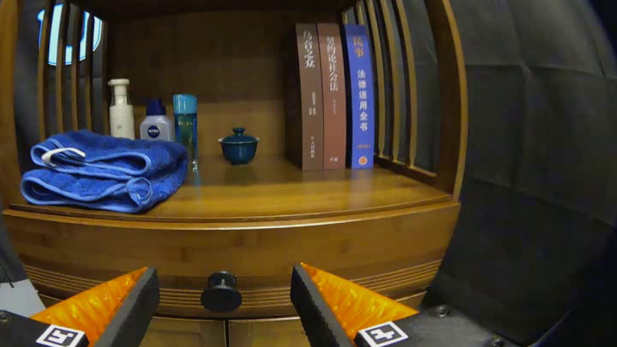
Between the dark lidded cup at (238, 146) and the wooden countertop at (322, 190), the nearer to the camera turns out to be the wooden countertop.
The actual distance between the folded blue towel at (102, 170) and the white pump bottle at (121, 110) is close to 22 centimetres.
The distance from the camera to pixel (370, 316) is 10 centimetres.
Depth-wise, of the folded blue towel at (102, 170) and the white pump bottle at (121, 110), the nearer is the folded blue towel.
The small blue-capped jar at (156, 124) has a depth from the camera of 42 centimetres.
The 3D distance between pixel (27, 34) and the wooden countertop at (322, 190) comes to 120 centimetres.
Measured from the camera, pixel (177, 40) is 48 centimetres away.
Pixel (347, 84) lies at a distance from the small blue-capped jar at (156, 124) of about 33 centimetres.
